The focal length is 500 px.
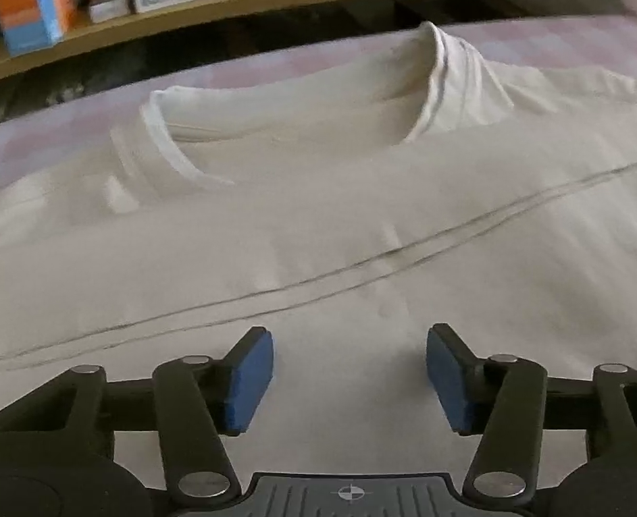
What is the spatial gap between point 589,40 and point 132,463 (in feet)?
1.347

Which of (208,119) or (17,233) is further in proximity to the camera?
(208,119)

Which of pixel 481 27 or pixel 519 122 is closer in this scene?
pixel 519 122

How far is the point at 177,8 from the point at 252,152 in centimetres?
16.4

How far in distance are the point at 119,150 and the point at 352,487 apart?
0.750ft

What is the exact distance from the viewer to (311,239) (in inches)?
8.32

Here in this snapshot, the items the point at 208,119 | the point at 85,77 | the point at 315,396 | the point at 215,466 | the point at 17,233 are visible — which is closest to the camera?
the point at 215,466

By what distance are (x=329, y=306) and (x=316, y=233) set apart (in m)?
0.038

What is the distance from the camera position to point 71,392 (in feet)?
0.290

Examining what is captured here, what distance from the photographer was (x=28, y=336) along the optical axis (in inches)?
7.45

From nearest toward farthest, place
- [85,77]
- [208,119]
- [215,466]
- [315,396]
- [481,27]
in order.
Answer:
[215,466], [315,396], [208,119], [481,27], [85,77]

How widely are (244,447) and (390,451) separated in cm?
4.6

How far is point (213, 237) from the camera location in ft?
0.713

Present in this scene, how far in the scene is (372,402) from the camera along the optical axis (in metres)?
0.161

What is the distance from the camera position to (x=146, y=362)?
7.02 inches

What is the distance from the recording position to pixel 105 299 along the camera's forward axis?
0.655 ft

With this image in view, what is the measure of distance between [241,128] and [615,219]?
19.6 centimetres

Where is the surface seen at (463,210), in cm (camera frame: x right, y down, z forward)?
(6.2, -2.0, 21.1)

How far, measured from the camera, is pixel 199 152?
0.847 feet

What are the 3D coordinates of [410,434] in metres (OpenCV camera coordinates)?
(0.028, 0.056, 0.152)

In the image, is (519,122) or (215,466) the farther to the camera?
(519,122)

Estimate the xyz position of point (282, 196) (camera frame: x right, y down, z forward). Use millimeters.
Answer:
(-17, -28, 230)

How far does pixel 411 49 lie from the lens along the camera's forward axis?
0.872 ft
